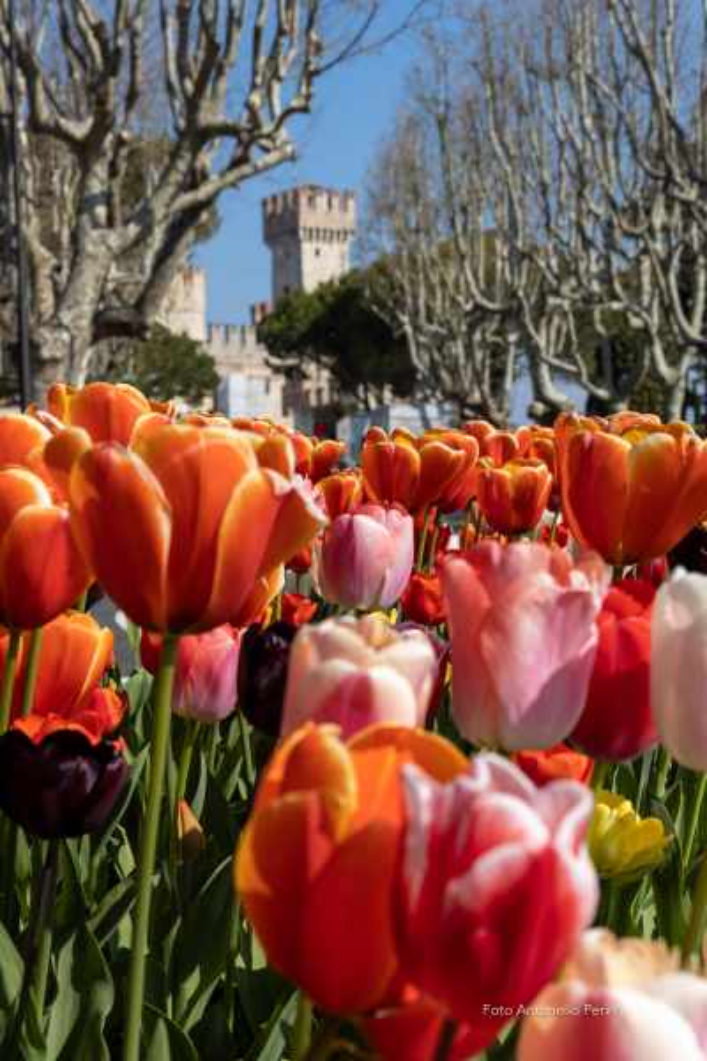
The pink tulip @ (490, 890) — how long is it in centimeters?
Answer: 7.1
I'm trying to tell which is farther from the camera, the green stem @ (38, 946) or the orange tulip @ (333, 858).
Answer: green stem
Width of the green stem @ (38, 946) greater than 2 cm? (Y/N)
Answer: N
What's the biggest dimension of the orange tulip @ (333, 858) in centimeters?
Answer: 6.9
